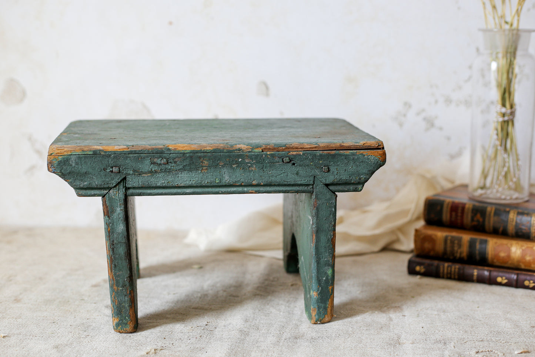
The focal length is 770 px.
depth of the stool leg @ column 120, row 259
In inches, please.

29.5

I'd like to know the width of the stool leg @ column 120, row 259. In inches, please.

1.1

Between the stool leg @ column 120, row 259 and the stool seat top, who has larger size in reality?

stool seat top

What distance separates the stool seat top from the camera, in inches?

30.2

